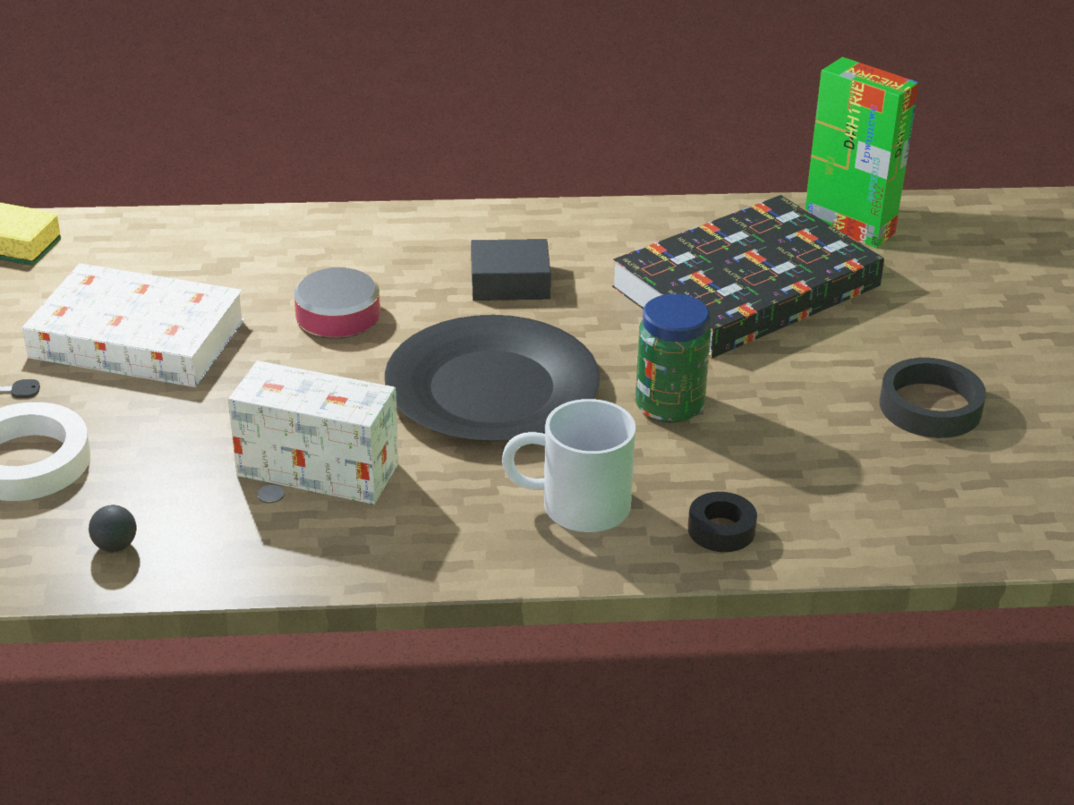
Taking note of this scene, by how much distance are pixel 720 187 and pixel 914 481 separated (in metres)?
1.786

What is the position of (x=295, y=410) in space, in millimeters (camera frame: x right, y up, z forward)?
(-206, -7, 1517)

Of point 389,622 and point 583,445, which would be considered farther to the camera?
point 583,445

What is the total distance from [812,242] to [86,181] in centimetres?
184.7

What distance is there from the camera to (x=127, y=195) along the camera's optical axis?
3255 millimetres

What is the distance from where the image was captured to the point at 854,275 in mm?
1810

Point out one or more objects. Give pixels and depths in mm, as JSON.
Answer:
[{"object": "ball", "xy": [112, 528], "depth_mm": 1471}]

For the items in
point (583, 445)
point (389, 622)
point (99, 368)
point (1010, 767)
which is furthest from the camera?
point (1010, 767)

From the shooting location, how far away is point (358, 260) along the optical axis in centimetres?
187.3

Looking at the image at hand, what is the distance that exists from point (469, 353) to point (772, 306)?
0.996 ft

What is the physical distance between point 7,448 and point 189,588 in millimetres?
266

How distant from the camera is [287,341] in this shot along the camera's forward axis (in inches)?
68.93

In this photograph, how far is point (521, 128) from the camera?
3.486m

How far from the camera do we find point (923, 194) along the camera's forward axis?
200.2 cm

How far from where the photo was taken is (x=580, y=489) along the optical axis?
1.498 m

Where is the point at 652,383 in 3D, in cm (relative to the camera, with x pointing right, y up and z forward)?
(10.6, 1.8, 162.6)

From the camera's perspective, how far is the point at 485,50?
3766 mm
